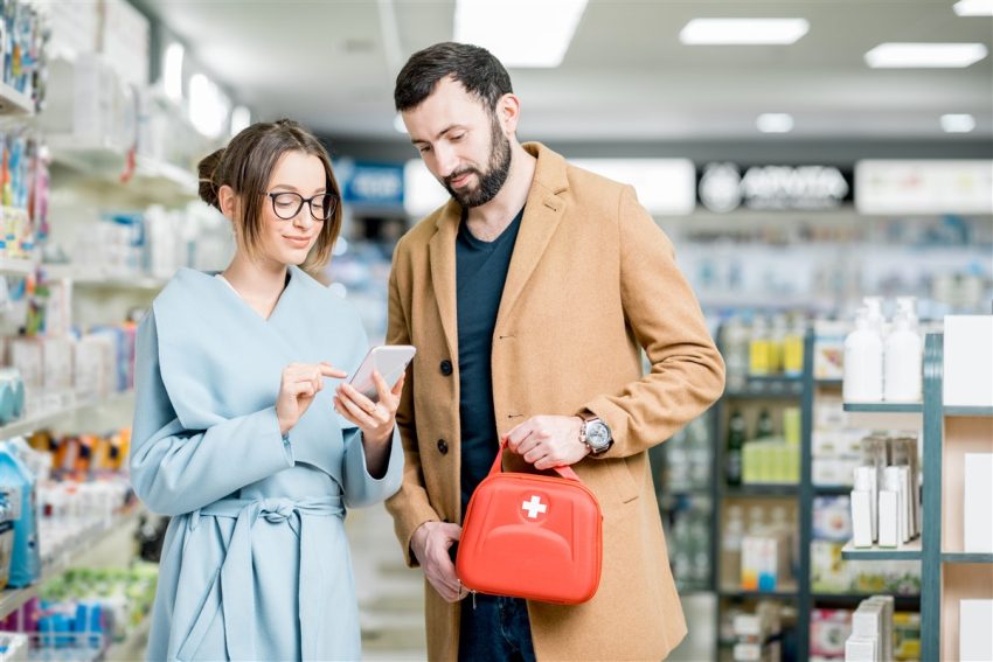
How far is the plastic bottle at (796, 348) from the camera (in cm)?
602.0
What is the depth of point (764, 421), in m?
6.293
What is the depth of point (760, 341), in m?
6.062
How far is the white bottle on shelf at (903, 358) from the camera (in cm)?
299.2
